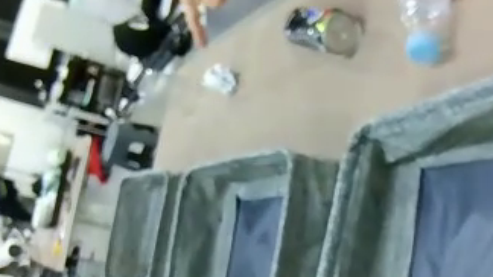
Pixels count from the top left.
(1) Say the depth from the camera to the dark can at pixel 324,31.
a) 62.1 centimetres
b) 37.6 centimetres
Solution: a) 62.1 centimetres
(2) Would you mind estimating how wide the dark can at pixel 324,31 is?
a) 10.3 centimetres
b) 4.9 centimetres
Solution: b) 4.9 centimetres
